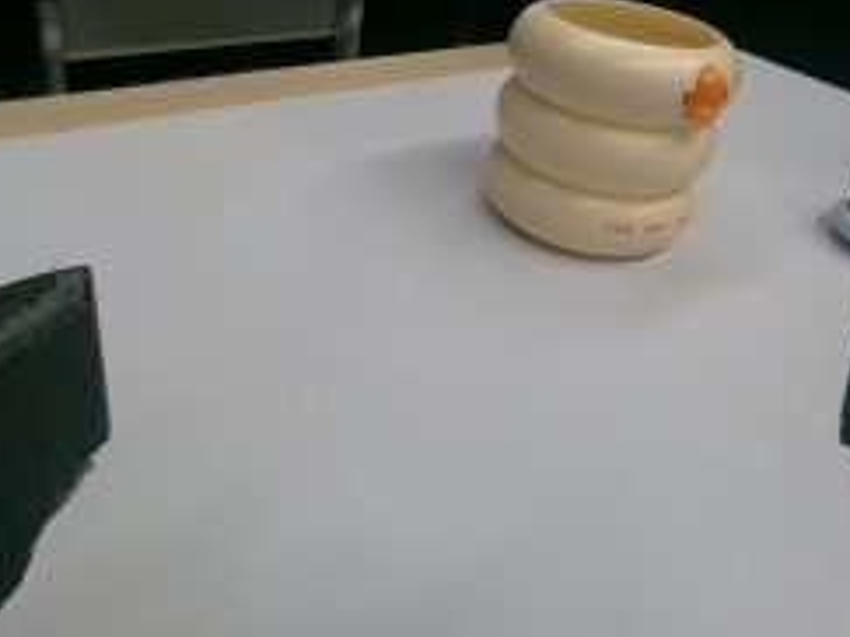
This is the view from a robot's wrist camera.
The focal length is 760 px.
the ringed holder @ 613,127 breadth (inches): 3.8
estimated depth of the ringed holder @ 613,127 (inches): 12.5
